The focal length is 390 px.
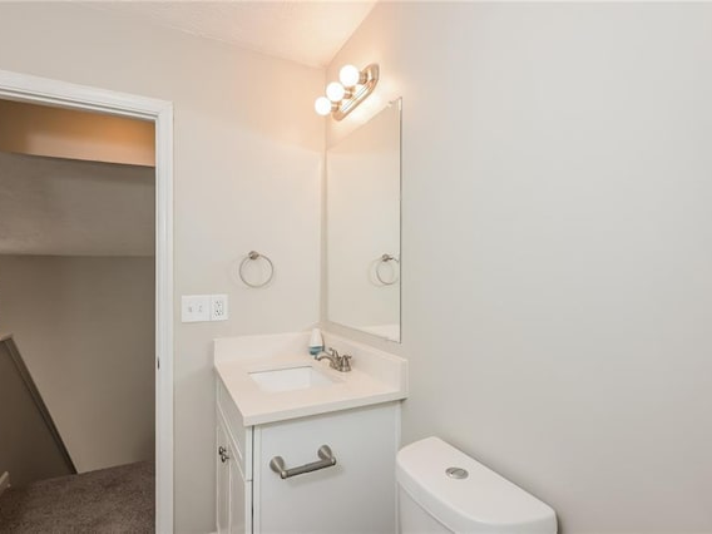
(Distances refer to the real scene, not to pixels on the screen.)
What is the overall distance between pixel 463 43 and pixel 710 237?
2.88ft

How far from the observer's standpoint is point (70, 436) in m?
3.29

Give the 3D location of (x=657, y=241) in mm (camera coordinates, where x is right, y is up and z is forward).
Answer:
(550, 47, 687)

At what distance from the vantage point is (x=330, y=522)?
1285 mm

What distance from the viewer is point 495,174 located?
3.43ft

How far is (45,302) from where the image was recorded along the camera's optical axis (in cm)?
316

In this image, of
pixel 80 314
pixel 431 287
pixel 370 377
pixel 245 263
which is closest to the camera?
pixel 431 287

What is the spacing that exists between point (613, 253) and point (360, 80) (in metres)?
1.31

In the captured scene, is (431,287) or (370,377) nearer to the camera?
(431,287)

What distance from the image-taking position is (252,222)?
1938 mm

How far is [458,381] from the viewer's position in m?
1.18

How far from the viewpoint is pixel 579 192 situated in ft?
2.70

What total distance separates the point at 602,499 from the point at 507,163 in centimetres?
79

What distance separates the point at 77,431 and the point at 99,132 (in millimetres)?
2512

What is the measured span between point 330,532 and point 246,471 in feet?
1.17

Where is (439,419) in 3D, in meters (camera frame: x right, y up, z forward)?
(0.27, -0.49, 1.24)

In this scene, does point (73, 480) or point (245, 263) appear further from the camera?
point (73, 480)

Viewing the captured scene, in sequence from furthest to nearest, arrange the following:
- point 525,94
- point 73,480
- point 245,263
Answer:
point 73,480 > point 245,263 > point 525,94

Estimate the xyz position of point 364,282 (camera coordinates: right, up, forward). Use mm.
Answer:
(38, -68, 1688)

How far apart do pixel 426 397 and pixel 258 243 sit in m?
1.12

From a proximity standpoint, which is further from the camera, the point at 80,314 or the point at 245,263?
the point at 80,314

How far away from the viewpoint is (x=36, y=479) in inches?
115

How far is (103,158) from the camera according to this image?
7.26ft
